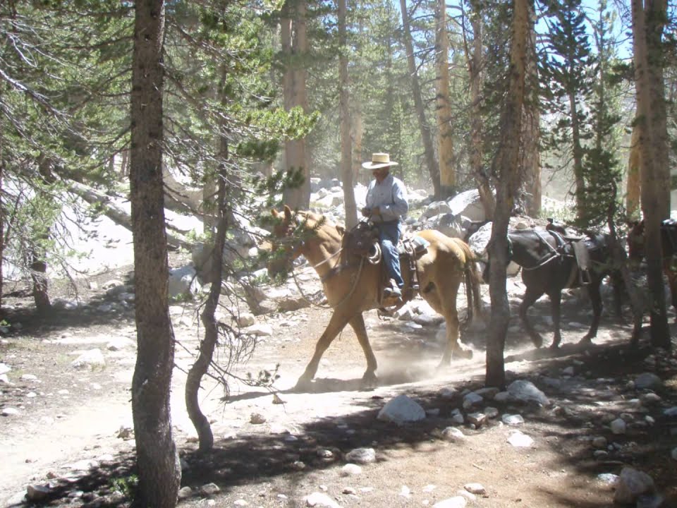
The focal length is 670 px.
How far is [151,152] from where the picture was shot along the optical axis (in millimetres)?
5126

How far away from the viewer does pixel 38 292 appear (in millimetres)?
14516

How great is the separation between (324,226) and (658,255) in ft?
17.9

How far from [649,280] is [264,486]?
7.70m

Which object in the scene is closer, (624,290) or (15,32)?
(15,32)

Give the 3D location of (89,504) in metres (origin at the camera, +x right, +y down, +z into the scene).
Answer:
(-2.01, 2.02, 5.45)

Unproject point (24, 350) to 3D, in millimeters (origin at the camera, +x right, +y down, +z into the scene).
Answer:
(-5608, 1720, 12112)

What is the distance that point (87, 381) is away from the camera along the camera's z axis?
10.3 meters

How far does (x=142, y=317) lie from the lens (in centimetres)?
521

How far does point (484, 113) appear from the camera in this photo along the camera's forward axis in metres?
9.15

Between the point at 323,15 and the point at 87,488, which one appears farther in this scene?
the point at 323,15

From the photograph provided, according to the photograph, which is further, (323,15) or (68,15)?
(323,15)

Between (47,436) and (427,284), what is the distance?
6.20m

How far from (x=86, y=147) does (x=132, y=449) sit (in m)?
3.07

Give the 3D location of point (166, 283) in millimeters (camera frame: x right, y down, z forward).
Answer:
(-1322, 225, 5165)

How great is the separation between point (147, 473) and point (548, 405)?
526cm

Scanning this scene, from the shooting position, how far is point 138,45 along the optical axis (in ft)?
16.8

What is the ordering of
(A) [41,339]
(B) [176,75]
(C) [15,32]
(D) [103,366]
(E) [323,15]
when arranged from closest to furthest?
(B) [176,75], (C) [15,32], (D) [103,366], (A) [41,339], (E) [323,15]

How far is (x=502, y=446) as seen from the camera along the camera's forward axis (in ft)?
23.5

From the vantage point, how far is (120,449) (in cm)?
697

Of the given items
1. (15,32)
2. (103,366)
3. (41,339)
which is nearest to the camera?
(15,32)

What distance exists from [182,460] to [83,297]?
430 inches

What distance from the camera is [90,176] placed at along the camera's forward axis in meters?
6.20
